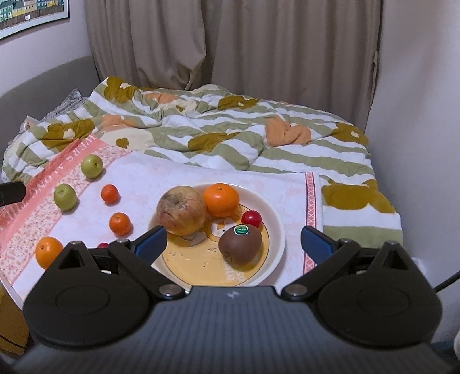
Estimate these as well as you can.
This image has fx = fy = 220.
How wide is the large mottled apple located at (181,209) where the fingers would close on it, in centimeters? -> 7.1
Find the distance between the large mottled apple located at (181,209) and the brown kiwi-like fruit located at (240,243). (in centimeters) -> 9.0
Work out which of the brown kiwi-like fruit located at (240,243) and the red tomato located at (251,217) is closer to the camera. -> brown kiwi-like fruit
